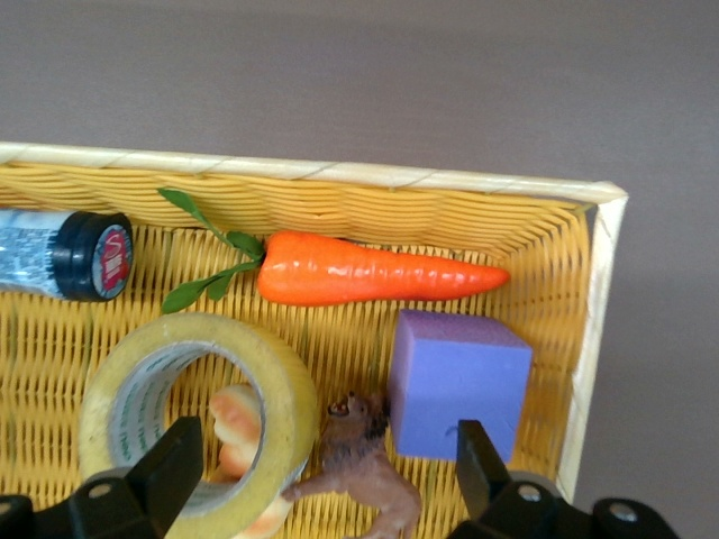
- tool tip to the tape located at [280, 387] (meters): 0.055
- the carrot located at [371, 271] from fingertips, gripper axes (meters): right 0.016, then up 0.051, then forward 0.080
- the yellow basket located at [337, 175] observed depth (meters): 0.198
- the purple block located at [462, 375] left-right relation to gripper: right
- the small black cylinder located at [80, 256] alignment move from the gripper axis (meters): left 0.129, then up 0.061
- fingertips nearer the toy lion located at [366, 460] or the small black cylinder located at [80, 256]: toy lion
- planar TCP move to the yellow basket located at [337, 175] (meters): right 0.000, then up 0.099
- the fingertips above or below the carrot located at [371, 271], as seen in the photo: below
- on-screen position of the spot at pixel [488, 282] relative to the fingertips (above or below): above
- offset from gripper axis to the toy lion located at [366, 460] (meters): right 0.014, then down 0.060
